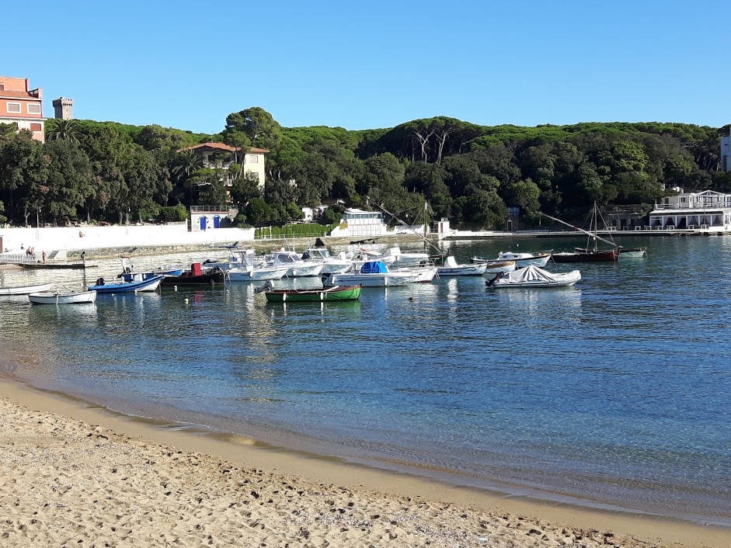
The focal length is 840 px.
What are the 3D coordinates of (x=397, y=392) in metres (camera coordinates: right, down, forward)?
(0.72, 2.75, 19.74)

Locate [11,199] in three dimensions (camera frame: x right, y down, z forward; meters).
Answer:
(-32.74, -6.84, 75.10)

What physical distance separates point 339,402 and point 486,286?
1163 inches

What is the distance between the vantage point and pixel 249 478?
1227 centimetres

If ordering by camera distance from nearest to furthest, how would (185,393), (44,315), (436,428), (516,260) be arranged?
(436,428), (185,393), (44,315), (516,260)

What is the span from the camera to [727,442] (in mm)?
15512

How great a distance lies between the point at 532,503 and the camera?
12.0m

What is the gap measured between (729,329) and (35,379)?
2307cm

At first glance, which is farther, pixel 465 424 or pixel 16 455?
pixel 465 424

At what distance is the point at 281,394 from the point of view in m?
19.5

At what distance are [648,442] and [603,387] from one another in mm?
4981

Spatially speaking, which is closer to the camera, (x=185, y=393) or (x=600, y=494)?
(x=600, y=494)

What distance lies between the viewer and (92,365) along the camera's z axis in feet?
77.4

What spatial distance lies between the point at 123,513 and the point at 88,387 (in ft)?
36.0

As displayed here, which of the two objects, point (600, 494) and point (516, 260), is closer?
point (600, 494)

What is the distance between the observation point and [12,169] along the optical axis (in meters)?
72.3

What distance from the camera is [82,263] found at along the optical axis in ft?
202

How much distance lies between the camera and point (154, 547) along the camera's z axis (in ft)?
29.2

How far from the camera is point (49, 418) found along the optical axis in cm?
1581

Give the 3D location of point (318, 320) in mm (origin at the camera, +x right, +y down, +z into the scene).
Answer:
(-1951, 1913, 34835)

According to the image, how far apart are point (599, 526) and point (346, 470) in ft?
13.1

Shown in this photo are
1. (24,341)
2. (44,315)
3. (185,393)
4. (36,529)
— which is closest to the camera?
(36,529)

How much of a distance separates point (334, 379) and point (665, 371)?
28.2 feet
